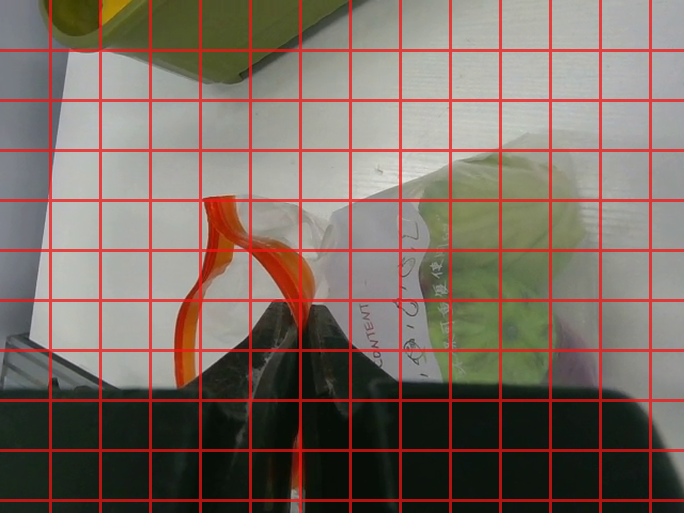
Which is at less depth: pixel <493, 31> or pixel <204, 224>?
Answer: pixel <493, 31>
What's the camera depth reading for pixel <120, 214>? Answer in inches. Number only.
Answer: 22.0
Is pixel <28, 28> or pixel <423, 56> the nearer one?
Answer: pixel <423, 56>
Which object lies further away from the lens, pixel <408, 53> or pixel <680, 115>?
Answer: pixel <408, 53>
